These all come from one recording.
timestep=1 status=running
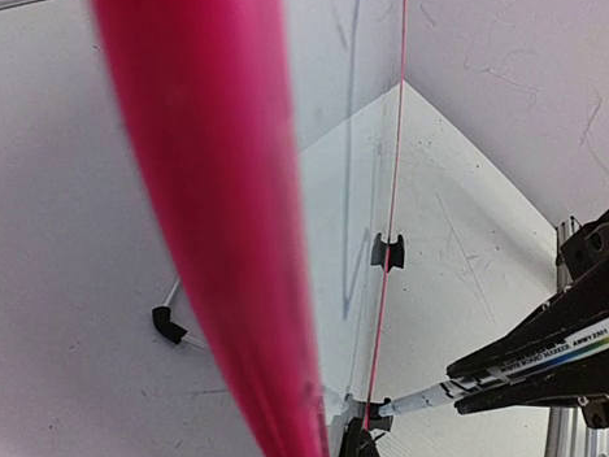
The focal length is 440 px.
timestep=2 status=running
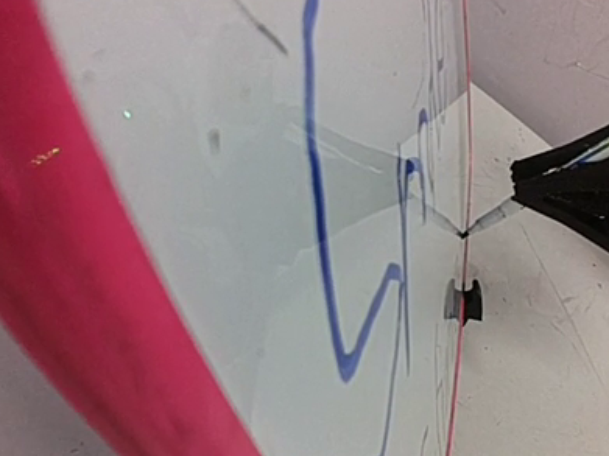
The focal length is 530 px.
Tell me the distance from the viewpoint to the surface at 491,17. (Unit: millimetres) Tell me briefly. Approximately 672mm.
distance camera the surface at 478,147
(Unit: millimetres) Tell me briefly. 564mm or so.
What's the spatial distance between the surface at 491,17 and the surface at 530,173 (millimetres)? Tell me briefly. About 496mm apart.
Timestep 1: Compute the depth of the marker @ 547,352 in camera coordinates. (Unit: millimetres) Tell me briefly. Depth: 143mm.
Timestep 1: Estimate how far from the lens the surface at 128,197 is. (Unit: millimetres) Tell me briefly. The surface at 128,197 sits about 304mm away.
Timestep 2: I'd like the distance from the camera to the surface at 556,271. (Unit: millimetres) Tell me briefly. Approximately 469mm.
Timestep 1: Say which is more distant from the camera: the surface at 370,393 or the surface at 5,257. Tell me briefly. The surface at 370,393 is deeper.
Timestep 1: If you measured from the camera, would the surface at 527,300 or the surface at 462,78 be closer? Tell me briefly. The surface at 527,300 is nearer the lens.
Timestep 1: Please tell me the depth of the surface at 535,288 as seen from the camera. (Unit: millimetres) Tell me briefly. Close to 534mm.
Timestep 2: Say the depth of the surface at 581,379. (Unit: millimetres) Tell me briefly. Maybe 382mm.
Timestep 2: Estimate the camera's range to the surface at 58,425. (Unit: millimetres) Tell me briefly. 223mm from the camera.
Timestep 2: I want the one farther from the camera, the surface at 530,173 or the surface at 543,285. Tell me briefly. That would be the surface at 543,285.
